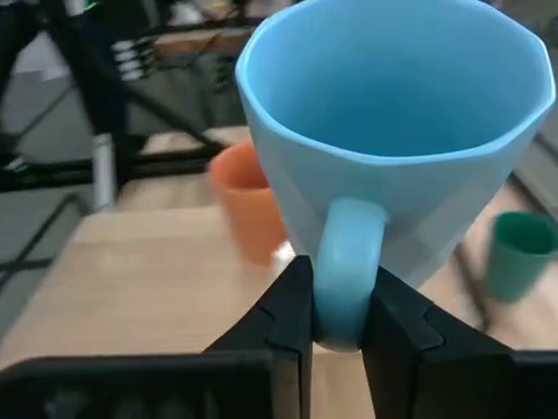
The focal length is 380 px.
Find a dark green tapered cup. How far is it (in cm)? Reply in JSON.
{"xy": [528, 242], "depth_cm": 47.9}
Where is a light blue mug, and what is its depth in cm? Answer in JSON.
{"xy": [398, 89], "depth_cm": 13.8}
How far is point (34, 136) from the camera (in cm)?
266.2
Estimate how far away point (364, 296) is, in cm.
8.6
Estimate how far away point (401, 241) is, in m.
0.103
